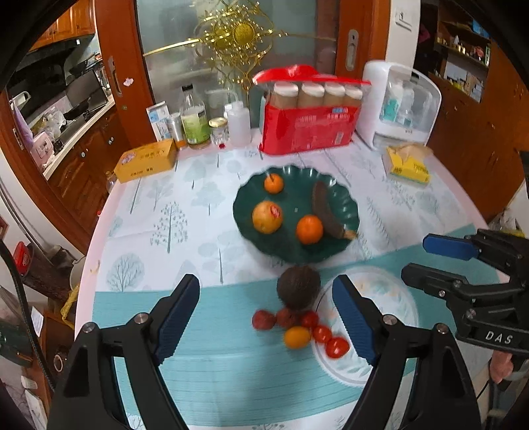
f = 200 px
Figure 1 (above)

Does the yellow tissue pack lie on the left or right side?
Right.
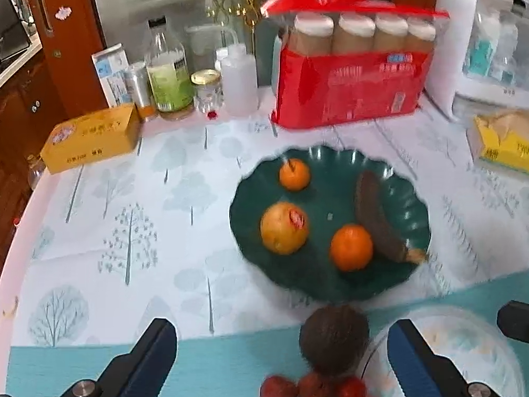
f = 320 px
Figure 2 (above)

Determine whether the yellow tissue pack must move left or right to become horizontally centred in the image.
Left.
